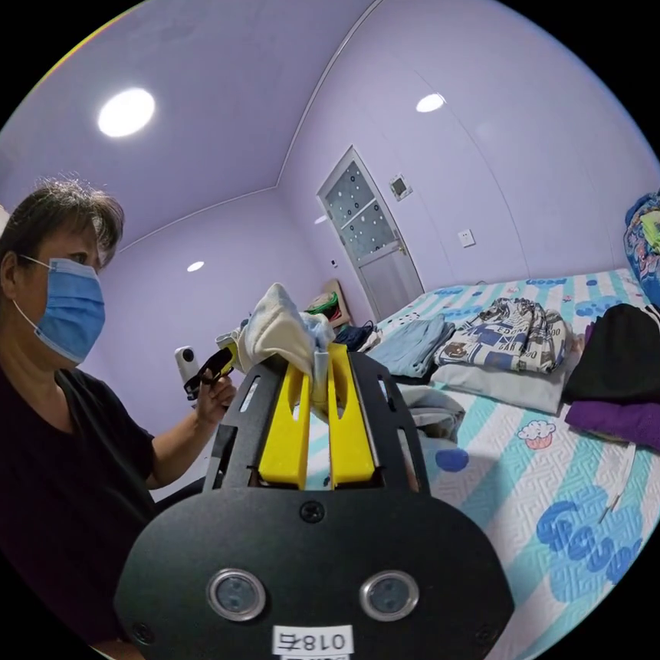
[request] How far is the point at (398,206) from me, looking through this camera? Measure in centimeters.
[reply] around 143.6 centimeters
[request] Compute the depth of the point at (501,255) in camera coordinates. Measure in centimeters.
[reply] around 97.6 centimeters
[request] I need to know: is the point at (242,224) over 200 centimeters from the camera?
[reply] yep
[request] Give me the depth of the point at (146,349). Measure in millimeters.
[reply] around 2096 millimeters
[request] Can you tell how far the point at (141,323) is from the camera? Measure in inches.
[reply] around 81.8 inches
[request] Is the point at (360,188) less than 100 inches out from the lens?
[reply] yep
